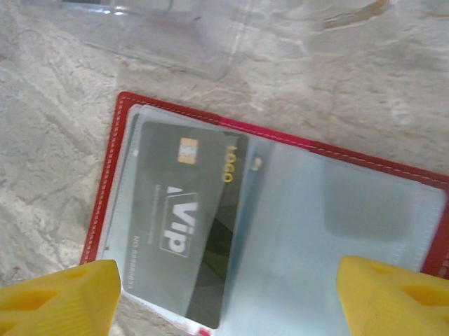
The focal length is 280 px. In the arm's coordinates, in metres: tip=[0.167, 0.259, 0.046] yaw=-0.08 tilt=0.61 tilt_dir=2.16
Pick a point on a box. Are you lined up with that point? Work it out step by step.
Box: at (162, 36)
Where the gripper would land, going straight down: (252, 252)
Gap right in the picture ≈ -0.047 m
Gap up in the picture ≈ 0.106 m
Picture right, in the arm's axes = (cos(yaw), sin(yaw)) = (cos(-0.08), sin(-0.08)) = (0.997, -0.080)
Picture up, in the arm's axes = (-sin(yaw), cos(yaw)) = (0.080, 0.997)
Move = gap right × picture right + gap up × picture up = -0.047 × (0.997, -0.080) + 0.106 × (0.080, 0.997) = (-0.038, 0.109) m
Target = tip + move = (0.167, 0.259) + (-0.038, 0.109) = (0.129, 0.368) m
Length of the move = √((-0.038)² + 0.109²) = 0.115 m
Lined up (within 0.02 m)? 0.115 ≥ 0.02, so no
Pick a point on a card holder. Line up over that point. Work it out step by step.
Card holder: at (316, 266)
Where the gripper would land, going straight down: (252, 252)
Gap right in the picture ≈ 0.025 m
Gap up in the picture ≈ -0.004 m
Picture right, in the arm's axes = (cos(yaw), sin(yaw)) = (cos(-0.08), sin(-0.08)) = (0.997, -0.080)
Picture up, in the arm's axes = (-sin(yaw), cos(yaw)) = (0.080, 0.997)
Move = gap right × picture right + gap up × picture up = 0.025 × (0.997, -0.080) + (-0.004) × (0.080, 0.997) = (0.025, -0.006) m
Target = tip + move = (0.167, 0.259) + (0.025, -0.006) = (0.192, 0.253) m
Length of the move = √(0.025² + (-0.006)²) = 0.026 m
Already lined up (within 0.02 m)? 0.026 ≥ 0.02, so no
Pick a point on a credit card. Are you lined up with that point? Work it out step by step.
Credit card: at (190, 224)
Where the gripper would land, going straight down: (252, 252)
Gap right in the picture ≈ -0.027 m
Gap up in the picture ≈ 0.012 m
Picture right, in the arm's axes = (cos(yaw), sin(yaw)) = (cos(-0.08), sin(-0.08)) = (0.997, -0.080)
Picture up, in the arm's axes = (-sin(yaw), cos(yaw)) = (0.080, 0.997)
Move = gap right × picture right + gap up × picture up = -0.027 × (0.997, -0.080) + 0.012 × (0.080, 0.997) = (-0.026, 0.014) m
Target = tip + move = (0.167, 0.259) + (-0.026, 0.014) = (0.141, 0.273) m
Length of the move = √((-0.026)² + 0.014²) = 0.030 m
Lined up (within 0.02 m)? 0.030 ≥ 0.02, so no
